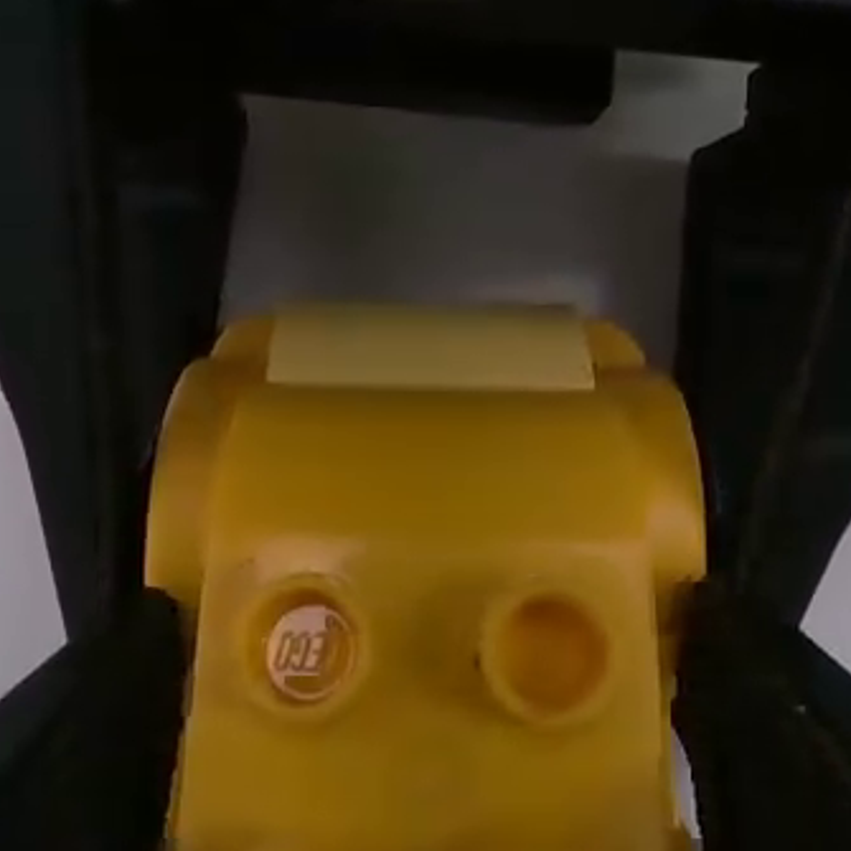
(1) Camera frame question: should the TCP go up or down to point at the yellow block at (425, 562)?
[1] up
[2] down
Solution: 1
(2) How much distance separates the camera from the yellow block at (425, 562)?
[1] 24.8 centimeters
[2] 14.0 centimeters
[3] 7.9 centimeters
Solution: 3
